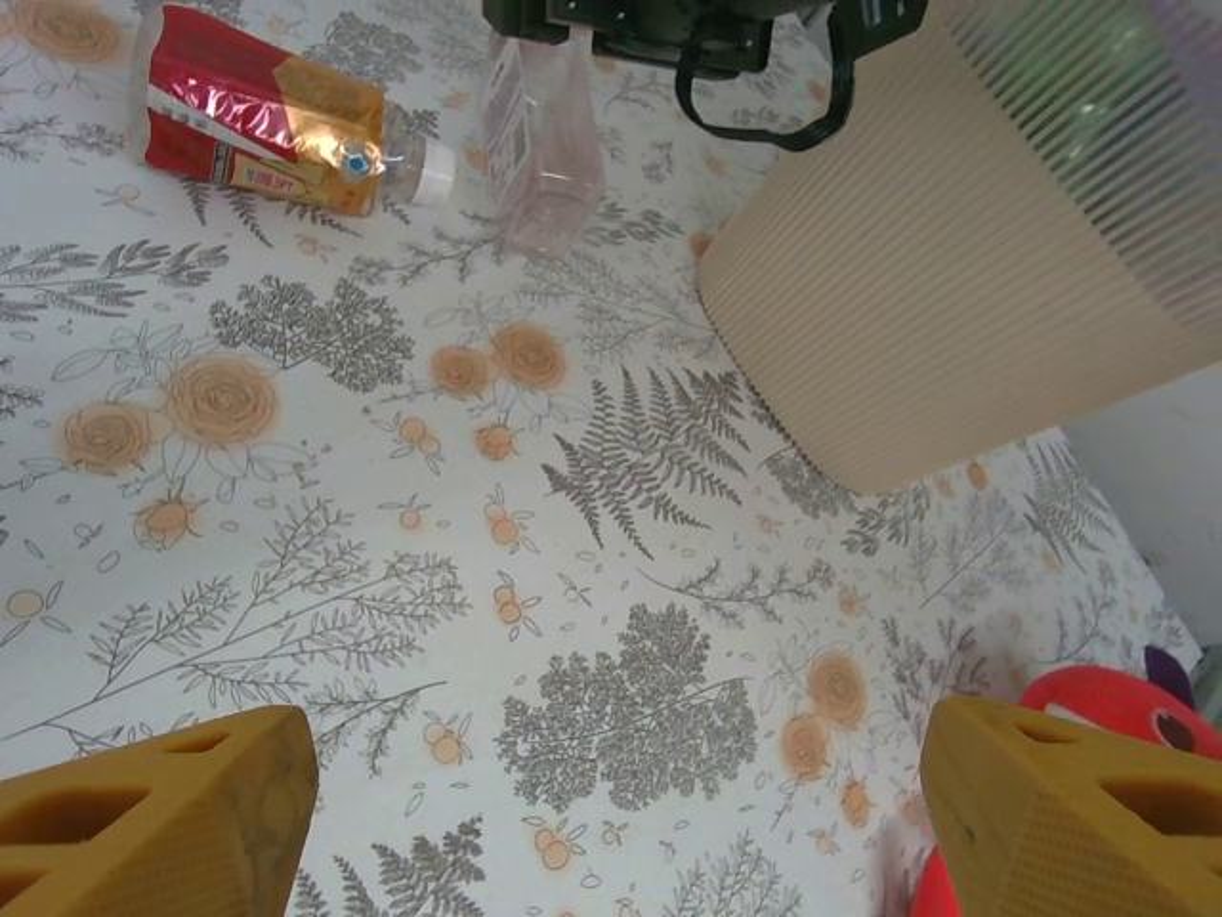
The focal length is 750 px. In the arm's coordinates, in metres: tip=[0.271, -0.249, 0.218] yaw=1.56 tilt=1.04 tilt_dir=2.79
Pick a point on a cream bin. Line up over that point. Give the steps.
Cream bin: at (974, 249)
Spot straight below the gripper: (324, 828)
Offset right in the image ≈ 0.214 m
Offset up in the image ≈ 0.226 m
Image right, in the arm's axes = (cos(yaw), sin(yaw)) = (cos(1.56), sin(1.56)) = (0.011, 1.000)
Image up, in the arm's axes = (-sin(yaw), cos(yaw)) = (-1.000, 0.011)
Move = offset right * image right + offset up * image up = 0.214 * (0.011, 1.000) + 0.226 * (-1.000, 0.011) = (-0.224, 0.216) m
New position = tip + move = (0.271, -0.249) + (-0.224, 0.216) = (0.047, -0.033) m
Distance to move = sqrt((-0.224)^2 + 0.216^2) = 0.311 m
Lined up before moving (within 0.02 m)? 0.311 >= 0.02, so no
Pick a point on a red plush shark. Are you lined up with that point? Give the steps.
Red plush shark: at (1093, 696)
Spot straight below the gripper: (324, 828)
Offset right in the image ≈ 0.357 m
Offset up in the image ≈ 0.063 m
Image right, in the arm's axes = (cos(yaw), sin(yaw)) = (cos(1.56), sin(1.56)) = (0.011, 1.000)
Image up, in the arm's axes = (-sin(yaw), cos(yaw)) = (-1.000, 0.011)
Move = offset right * image right + offset up * image up = 0.357 * (0.011, 1.000) + 0.063 * (-1.000, 0.011) = (-0.059, 0.358) m
New position = tip + move = (0.271, -0.249) + (-0.059, 0.358) = (0.212, 0.109) m
Distance to move = sqrt((-0.059)^2 + 0.358^2) = 0.363 m
Lined up (within 0.02 m)? 0.363 >= 0.02, so no
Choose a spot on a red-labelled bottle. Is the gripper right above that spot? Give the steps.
Red-labelled bottle: at (268, 119)
Spot straight below the gripper: (324, 828)
Offset right in the image ≈ -0.075 m
Offset up in the image ≈ 0.257 m
Image right, in the arm's axes = (cos(yaw), sin(yaw)) = (cos(1.56), sin(1.56)) = (0.011, 1.000)
Image up, in the arm's axes = (-sin(yaw), cos(yaw)) = (-1.000, 0.011)
Move = offset right * image right + offset up * image up = -0.075 * (0.011, 1.000) + 0.257 * (-1.000, 0.011) = (-0.258, -0.072) m
New position = tip + move = (0.271, -0.249) + (-0.258, -0.072) = (0.013, -0.321) m
Distance to move = sqrt((-0.258)^2 + (-0.072)^2) = 0.268 m
Lined up (within 0.02 m)? 0.268 >= 0.02, so no
